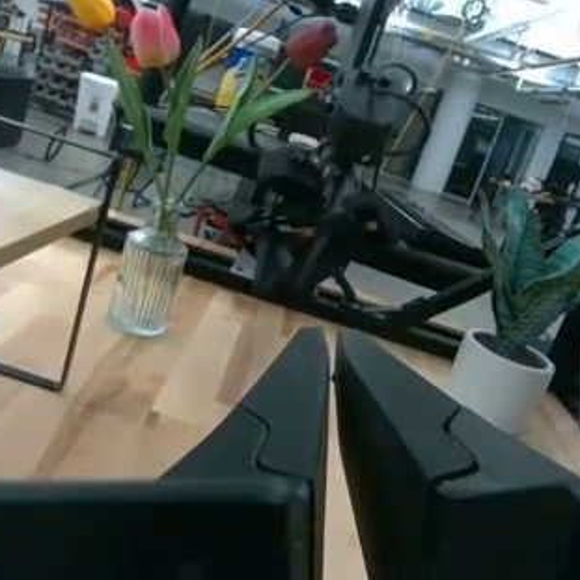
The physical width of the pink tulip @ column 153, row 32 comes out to 4.4 cm.
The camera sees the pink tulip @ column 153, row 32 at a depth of 53.6 cm.
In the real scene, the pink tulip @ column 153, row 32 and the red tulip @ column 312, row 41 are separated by 16.4 cm, point to point.
